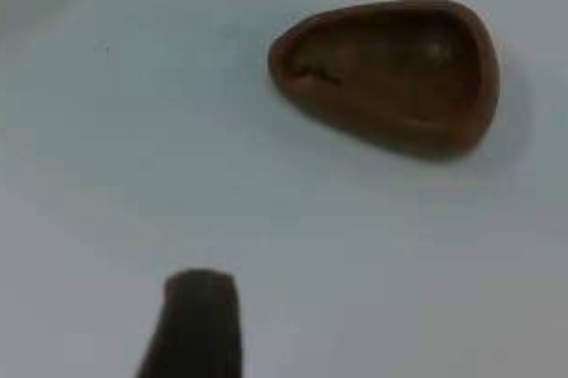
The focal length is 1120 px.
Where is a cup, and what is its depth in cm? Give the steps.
Location: (388, 74)
Endpoints: (272, 80), (498, 80)
Size in the image = 498 − 272 = 226 px
Physical size ≈ 9.1 cm
Depth = focal length × physical size / size in the image = 1120 × 9.1 / 226 = 45.1 cm
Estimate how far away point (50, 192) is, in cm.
45.3
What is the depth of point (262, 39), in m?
0.505
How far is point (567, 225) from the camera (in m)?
0.440
